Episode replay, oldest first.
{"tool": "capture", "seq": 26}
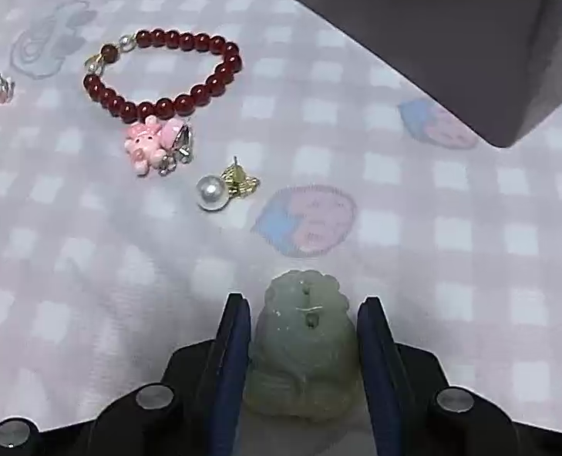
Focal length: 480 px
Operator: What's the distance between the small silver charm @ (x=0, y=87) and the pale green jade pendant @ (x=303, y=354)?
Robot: 7.6 inches.
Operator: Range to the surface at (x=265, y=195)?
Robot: 6.2 inches.
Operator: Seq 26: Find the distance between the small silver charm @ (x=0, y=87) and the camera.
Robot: 7.8 inches.
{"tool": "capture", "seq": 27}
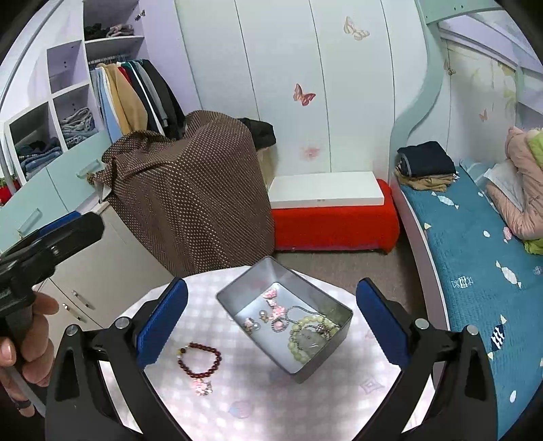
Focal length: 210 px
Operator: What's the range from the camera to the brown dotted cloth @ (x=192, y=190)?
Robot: 23.5 inches.
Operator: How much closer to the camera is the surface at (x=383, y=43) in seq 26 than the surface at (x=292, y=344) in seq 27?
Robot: 2.1 inches.
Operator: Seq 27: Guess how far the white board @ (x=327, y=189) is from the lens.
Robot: 43.2 inches.
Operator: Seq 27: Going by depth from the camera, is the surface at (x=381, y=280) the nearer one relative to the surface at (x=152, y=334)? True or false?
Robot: False.
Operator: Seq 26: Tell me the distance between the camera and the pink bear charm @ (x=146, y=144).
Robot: 6.5 inches.
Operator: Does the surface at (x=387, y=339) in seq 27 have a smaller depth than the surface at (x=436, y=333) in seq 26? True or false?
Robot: True.
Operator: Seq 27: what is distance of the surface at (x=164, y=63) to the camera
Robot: 34.9 inches.
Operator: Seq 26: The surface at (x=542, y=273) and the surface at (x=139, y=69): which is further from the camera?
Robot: The surface at (x=139, y=69).
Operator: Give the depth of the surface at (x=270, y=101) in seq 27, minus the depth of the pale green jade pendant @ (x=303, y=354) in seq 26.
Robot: 37.1 inches.
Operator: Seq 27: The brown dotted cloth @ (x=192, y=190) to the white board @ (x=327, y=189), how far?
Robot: 29.1 inches.
